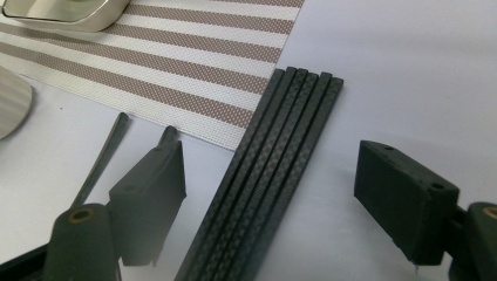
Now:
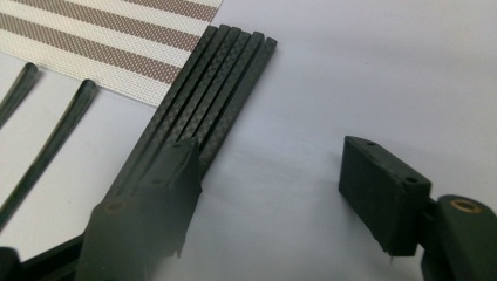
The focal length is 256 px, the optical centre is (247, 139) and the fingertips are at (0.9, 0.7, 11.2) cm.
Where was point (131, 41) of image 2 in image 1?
[204, 87]
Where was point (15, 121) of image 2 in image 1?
[114, 164]
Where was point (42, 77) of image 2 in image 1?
[132, 125]
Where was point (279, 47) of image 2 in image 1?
[346, 85]
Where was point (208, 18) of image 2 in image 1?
[273, 59]
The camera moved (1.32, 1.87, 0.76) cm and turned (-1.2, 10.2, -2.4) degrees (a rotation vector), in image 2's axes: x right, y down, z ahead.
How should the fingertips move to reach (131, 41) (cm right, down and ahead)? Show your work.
Match in image 1: (204, 87)
Lens distortion: small
With the camera's turn undone = (204, 87) rotated by (1.2, -10.2, 2.4) degrees = (157, 76)
Disparity in y = 76 - 41 = 35 px
Pixels from centre = 76 - 139 = -63 px
Depth = (focal length * move down - pixels from centre * move ahead) / disparity = (256 * 1.87 - (-63) * 0.76) / 35 = (478.72 - (-47.88)) / 35 = 526.6 / 35 = 15.0 cm
Right of the camera = (x - centre x) * depth / focal length = (131 - 247) * 15.0 / 256 = -6.8 cm
Down from the camera = (y - centre y) * depth / focal length = (41 - 139) * 15.0 / 256 = -5.7 cm
Offset = (right, down, depth) - fingertips = (-6.8, -5.7, 15.0) - (0.9, 0.7, 11.2) = (-7.7, -6.4, 3.8) cm
Would the fingertips close on that exact spot? no
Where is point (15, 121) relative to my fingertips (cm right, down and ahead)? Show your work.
Match in image 1: (114, 164)
Lens distortion: small
With the camera's turn undone = (114, 164) rotated by (1.2, -10.2, 2.4) degrees = (49, 154)
Disparity in x = 49 - 15 = 34 px
Pixels from centre = 49 - 247 = -198 px
Depth = (focal length * move right - pixels from centre * move ahead) / disparity = (256 * 1.32 - (-198) * 0.76) / 34 = (337.92 - (-150.48)) / 34 = 488.4 / 34 = 14.4 cm
Right of the camera ~ -13.2 cm
Down from the camera ~ -1.0 cm
Offset = (right, down, depth) - fingertips = (-13.2, -1.0, 14.4) - (0.9, 0.7, 11.2) = (-14.1, -1.7, 3.2) cm
Would the fingertips close on that exact spot? no
